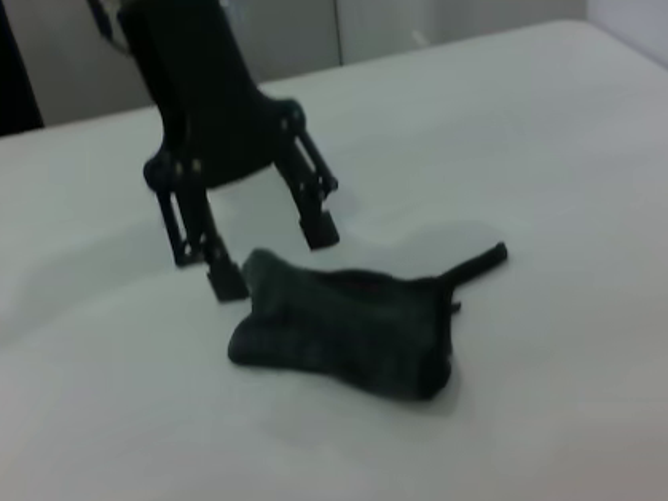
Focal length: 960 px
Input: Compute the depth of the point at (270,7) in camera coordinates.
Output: 72.3 in
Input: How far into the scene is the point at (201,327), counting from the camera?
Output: 20.5 in
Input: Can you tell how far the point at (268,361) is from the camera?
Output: 18.9 in
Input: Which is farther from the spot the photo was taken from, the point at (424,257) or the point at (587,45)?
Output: The point at (587,45)
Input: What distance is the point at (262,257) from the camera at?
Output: 20.1 in
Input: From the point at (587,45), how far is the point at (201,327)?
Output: 17.3 in
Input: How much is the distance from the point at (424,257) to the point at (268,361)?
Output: 5.0 in
